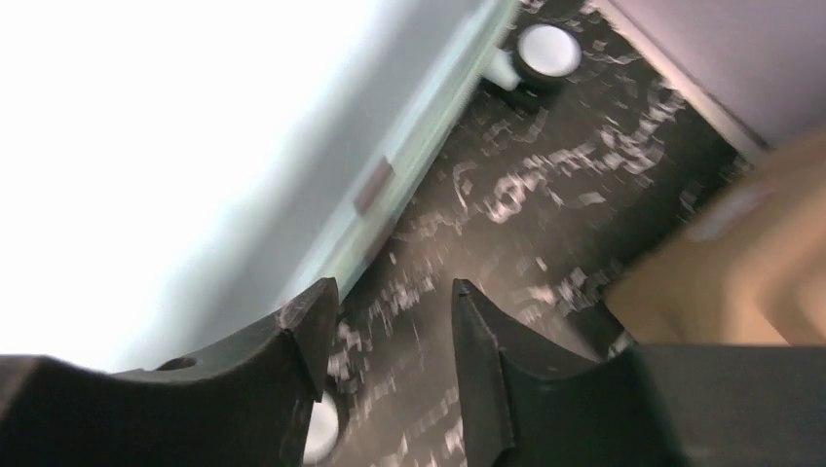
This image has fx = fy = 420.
Which way to the caster wheel seen at [328, 418] from the tool tip, left or right? Tell me briefly.
Answer:
In this image, the caster wheel seen at [328, 418] sits on the gripper's left.
3 centimeters forward along the gripper axis — would that still leave it short of the caster wheel seen at [328, 418]? Return a boolean.
Answer:
false
